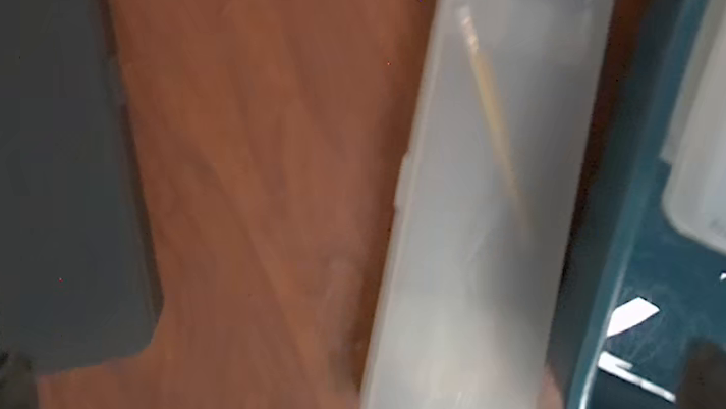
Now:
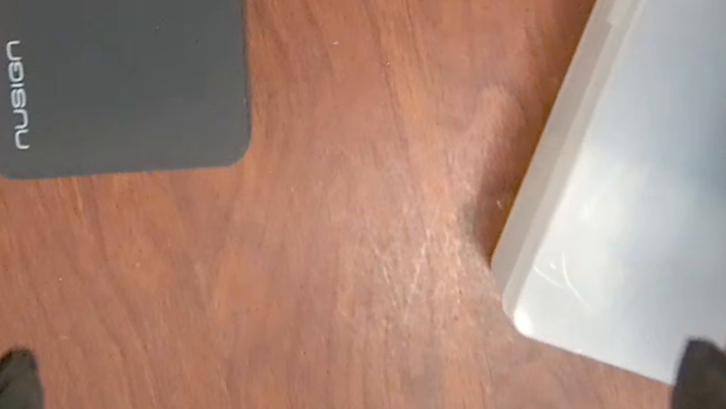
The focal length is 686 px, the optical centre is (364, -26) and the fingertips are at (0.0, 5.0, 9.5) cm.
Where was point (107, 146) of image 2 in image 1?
[56, 354]
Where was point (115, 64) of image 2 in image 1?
[53, 295]
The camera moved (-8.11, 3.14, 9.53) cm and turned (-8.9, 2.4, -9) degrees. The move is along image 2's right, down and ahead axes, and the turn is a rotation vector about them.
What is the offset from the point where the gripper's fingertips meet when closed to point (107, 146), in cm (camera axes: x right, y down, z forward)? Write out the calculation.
Match in image 1: (56, 354)
Lens distortion: small
Corrected for the turn = (56, 354) rotated by (8.9, -2.4, 9) degrees = (-3, 180)
Shift in x = -3 - 107 = -110 px
Pixels from centre = -3 - 364 = -367 px
Depth = (focal length · move right - pixels from centre · move ahead) / shift = (686 · (-8.11) - (-367) · 9.53) / (-110) = (-5563.46 - (-3497.51)) / (-110) = -2065.95 / (-110) = 18.8 cm
Right of the camera ≈ -7.0 cm
Down from the camera ≈ 4.4 cm
From the fingertips = (right, down, depth) - fingertips = (-7.0, 4.4, 18.8) - (0.0, 5.0, 9.5) = (-7.0, -0.6, 9.3) cm
If I closed now, would that point be between the fingertips? no
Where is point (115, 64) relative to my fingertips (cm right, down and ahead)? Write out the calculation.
Match in image 1: (53, 295)
Lens distortion: small
Corrected for the turn = (53, 295) rotated by (8.9, -2.4, 9) degrees = (-2, 127)
Shift in x = -2 - 115 = -117 px
Pixels from centre = -2 - 364 = -366 px
Depth = (focal length · move right - pixels from centre · move ahead) / shift = (686 · (-8.11) - (-366) · 9.53) / (-117) = (-5563.46 - (-3487.98)) / (-117) = -2075.48 / (-117) = 17.7 cm
Right of the camera = (x - centre x) · depth / focal length = (115 - 364) · 17.7 / 686 = -6.4 cm
Down from the camera = (y - centre y) · depth / focal length = (64 - (-26)) · 17.7 / 686 = 2.3 cm
From the fingertips = (right, down, depth) - fingertips = (-6.4, 2.3, 17.7) - (0.0, 5.0, 9.5) = (-6.4, -2.7, 8.2) cm
If I closed now, would that point be between the fingertips? no
